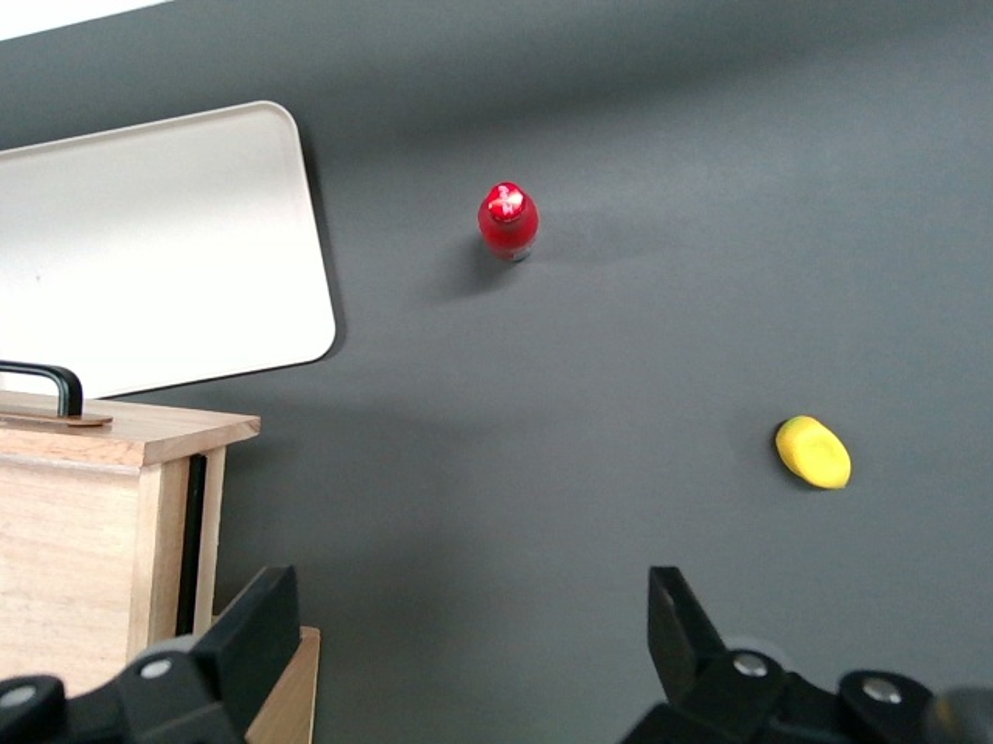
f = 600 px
<question>Before I do anything, I need to know how wide the yellow fruit @ column 809, row 445 is. Measure in cm. Digits only.</question>
<answer>5.4</answer>
<question>In the real world, how long is the yellow fruit @ column 809, row 445, in cm? Digits only.</question>
<answer>8.4</answer>
<question>How much distance separates the camera from the handle @ column 70, row 388, in cm? Digits only.</question>
<answer>38.0</answer>
<question>How long would a straight line from the red bottle @ column 508, row 213 to the yellow fruit @ column 809, row 445 be, in cm? Digits only.</question>
<answer>39.2</answer>
<question>Distance from camera: which is greater, the red bottle @ column 508, row 213 or the yellow fruit @ column 809, row 445?</question>
<answer>yellow fruit</answer>
